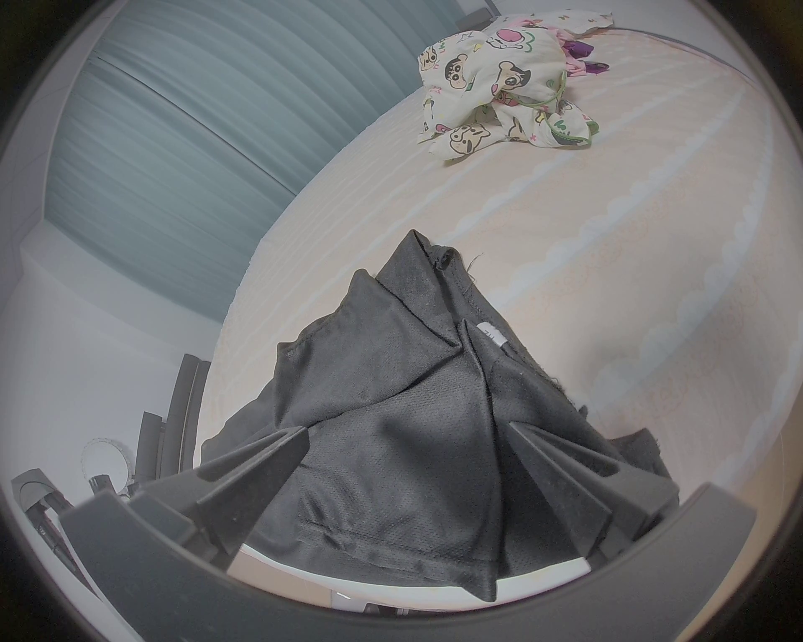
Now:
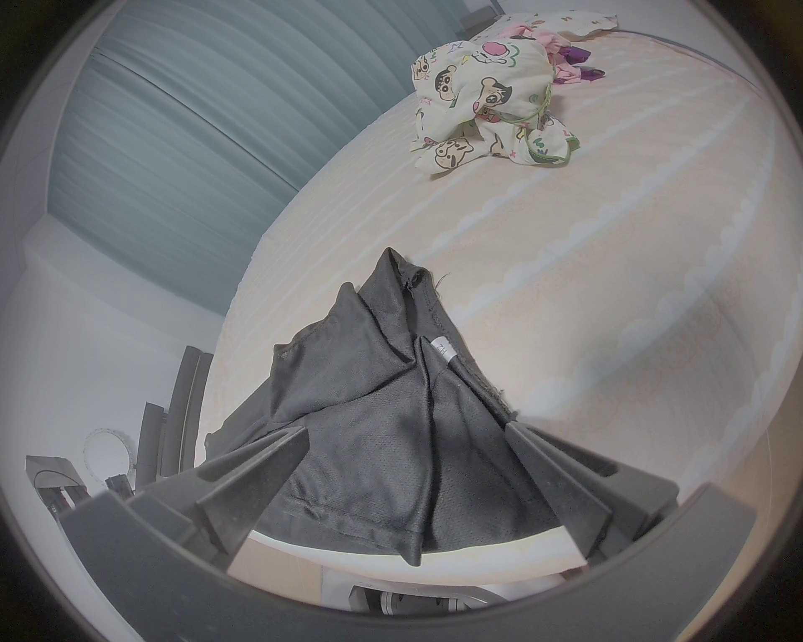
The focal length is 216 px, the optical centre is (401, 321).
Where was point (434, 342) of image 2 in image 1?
[480, 326]
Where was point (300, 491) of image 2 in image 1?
[317, 515]
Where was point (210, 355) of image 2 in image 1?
[207, 363]
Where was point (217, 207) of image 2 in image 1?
[214, 213]
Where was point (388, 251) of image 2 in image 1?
[412, 232]
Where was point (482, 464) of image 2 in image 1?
hidden
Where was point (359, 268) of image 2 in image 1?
[372, 257]
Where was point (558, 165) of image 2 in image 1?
[582, 147]
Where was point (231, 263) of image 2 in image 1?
[228, 269]
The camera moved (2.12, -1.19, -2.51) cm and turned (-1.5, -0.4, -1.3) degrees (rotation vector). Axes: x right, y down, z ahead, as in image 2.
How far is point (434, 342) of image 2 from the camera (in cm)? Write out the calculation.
In image 1: (480, 326)
Lens distortion: small
With the camera's turn undone = (480, 326) rotated by (1.5, 0.4, 1.3) degrees = (482, 322)
Disparity in x = 482 − 434 = 48 px
Pixels from centre = 482 − 401 = 81 px
Depth = (focal length × move right − pixels from centre × move ahead) ÷ disparity = (216 × 2.12 − 81 × (-2.51)) ÷ 48 = (457.92 − (-203.31)) ÷ 48 = 661.23 ÷ 48 = 13.8 cm
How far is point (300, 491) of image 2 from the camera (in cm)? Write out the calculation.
In image 1: (317, 515)
Lens distortion: too large to triangulate
Depth by eye ≈ 14.0 cm
